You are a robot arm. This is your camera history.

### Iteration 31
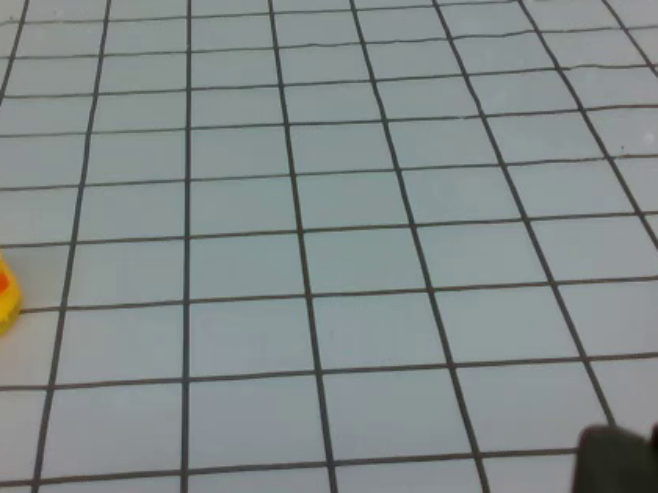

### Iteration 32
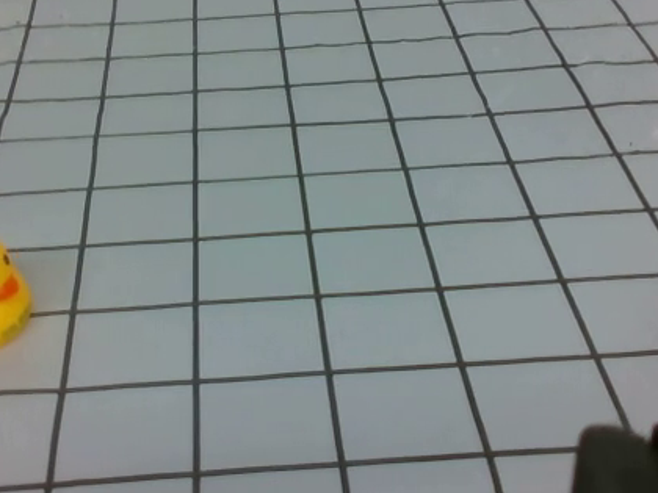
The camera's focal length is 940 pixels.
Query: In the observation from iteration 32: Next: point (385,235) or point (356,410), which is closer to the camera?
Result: point (356,410)
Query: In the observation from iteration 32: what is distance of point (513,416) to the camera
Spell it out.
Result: twenty-nine centimetres
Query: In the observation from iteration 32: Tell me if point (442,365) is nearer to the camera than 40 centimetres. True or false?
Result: true
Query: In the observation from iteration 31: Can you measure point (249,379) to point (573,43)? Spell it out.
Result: twenty-five centimetres
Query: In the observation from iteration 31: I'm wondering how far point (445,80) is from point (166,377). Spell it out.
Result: twenty centimetres
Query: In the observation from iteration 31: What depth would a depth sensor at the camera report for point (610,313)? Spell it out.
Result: thirty-two centimetres
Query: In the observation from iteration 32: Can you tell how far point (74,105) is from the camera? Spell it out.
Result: forty centimetres
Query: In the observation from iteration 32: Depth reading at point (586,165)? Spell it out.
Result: thirty-eight centimetres
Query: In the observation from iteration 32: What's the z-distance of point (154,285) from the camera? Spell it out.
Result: thirty-two centimetres
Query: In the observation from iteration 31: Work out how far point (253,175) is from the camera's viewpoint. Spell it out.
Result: thirty-seven centimetres
